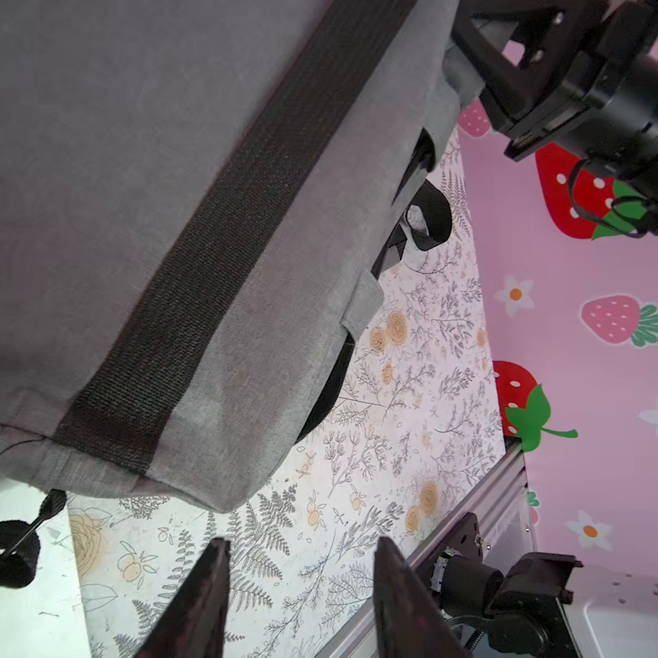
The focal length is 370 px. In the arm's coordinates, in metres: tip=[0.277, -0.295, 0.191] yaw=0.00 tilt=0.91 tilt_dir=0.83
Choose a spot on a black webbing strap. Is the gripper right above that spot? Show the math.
Black webbing strap: pixel (115, 419)
Spot straight below the gripper: (190, 492)
Gap right in the picture ≈ -0.028 m
Gap up in the picture ≈ 0.028 m
Picture right, in the arm's axes = (cos(yaw), sin(yaw)) = (cos(0.00), sin(0.00)) = (1.000, 0.000)
Picture up, in the arm's axes = (-sin(yaw), cos(yaw)) = (0.000, 1.000)
Move = gap right × picture right + gap up × picture up = -0.028 × (1.000, 0.000) + 0.028 × (0.000, 1.000) = (-0.028, 0.028) m
Goal = tip + move = (0.277, -0.295) + (-0.028, 0.028) = (0.249, -0.267) m
Length of the move = √((-0.028)² + 0.028²) = 0.040 m
Lined up (within 0.02 m)? 0.040 ≥ 0.02, so no
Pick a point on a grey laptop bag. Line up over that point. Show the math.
Grey laptop bag: pixel (105, 195)
Spot straight below the gripper: (190, 492)
Gap right in the picture ≈ -0.037 m
Gap up in the picture ≈ 0.111 m
Picture right, in the arm's axes = (cos(yaw), sin(yaw)) = (cos(0.00), sin(0.00)) = (1.000, 0.000)
Picture up, in the arm's axes = (-sin(yaw), cos(yaw)) = (0.000, 1.000)
Move = gap right × picture right + gap up × picture up = -0.037 × (1.000, 0.000) + 0.111 × (0.000, 1.000) = (-0.037, 0.111) m
Goal = tip + move = (0.277, -0.295) + (-0.037, 0.111) = (0.240, -0.184) m
Length of the move = √((-0.037)² + 0.111²) = 0.117 m
Already lined up (within 0.02 m)? 0.117 ≥ 0.02, so no
